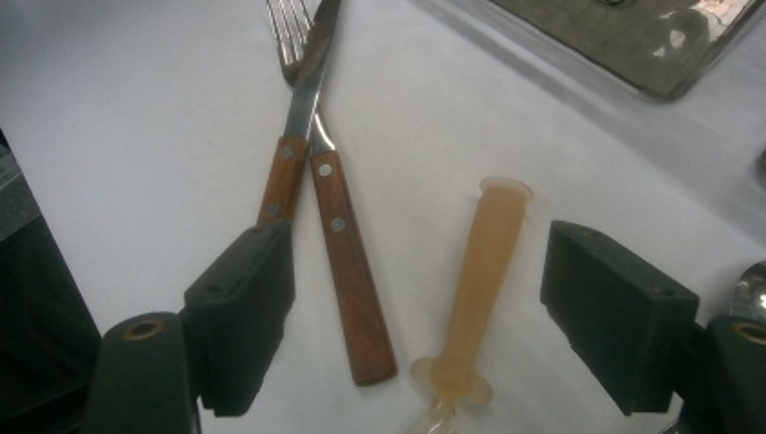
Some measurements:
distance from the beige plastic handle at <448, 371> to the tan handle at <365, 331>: 0.03 meters
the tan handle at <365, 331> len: 0.10 meters
